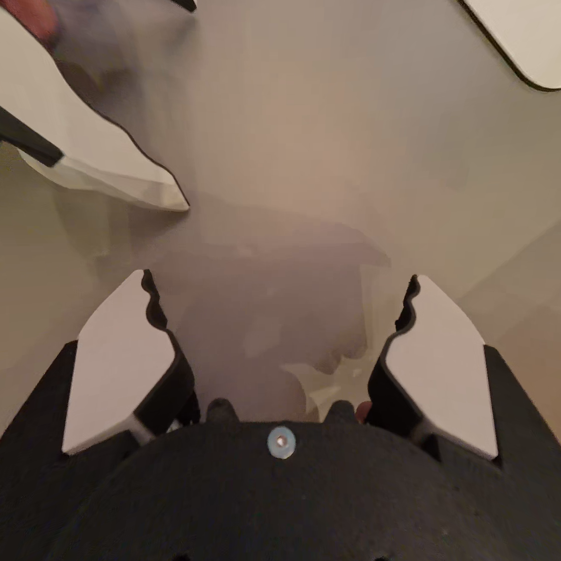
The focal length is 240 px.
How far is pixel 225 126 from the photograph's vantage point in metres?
0.143

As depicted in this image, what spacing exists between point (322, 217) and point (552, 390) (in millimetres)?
181

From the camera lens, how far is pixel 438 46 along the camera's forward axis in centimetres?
15.8

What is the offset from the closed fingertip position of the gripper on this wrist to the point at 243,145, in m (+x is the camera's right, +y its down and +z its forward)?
(-0.023, -0.072, -0.001)

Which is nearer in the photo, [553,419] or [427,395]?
[427,395]

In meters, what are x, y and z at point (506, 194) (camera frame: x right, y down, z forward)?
(0.149, -0.057, 0.155)

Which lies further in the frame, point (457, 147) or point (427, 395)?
point (457, 147)

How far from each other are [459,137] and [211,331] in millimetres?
201

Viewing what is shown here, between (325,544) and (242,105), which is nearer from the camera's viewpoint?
(325,544)

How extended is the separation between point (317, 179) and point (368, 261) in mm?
60

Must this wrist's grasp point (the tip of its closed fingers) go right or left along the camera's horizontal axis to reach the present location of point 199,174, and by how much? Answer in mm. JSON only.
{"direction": "left", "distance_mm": 49}

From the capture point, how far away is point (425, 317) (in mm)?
88

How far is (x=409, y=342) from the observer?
78mm

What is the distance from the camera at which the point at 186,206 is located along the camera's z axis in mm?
131

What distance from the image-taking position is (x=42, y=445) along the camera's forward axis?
5.1 centimetres

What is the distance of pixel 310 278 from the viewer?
5.56 inches

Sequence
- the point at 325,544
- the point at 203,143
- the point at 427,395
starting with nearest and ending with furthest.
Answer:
the point at 325,544, the point at 427,395, the point at 203,143

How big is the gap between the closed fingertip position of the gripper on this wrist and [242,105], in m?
0.100

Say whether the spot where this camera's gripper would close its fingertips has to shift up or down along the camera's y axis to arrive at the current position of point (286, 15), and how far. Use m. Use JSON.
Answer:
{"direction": "up", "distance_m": 0.159}

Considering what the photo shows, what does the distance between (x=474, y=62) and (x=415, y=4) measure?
56 mm

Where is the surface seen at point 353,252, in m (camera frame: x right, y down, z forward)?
(0.045, -0.017, 0.144)

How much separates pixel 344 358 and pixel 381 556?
105 millimetres

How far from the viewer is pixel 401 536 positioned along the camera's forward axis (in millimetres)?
38

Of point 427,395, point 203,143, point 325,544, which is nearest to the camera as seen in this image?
point 325,544

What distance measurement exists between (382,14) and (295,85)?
7.9 cm

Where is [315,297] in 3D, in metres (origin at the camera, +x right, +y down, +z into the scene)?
(0.021, 0.010, 0.141)

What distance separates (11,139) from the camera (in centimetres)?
7.3
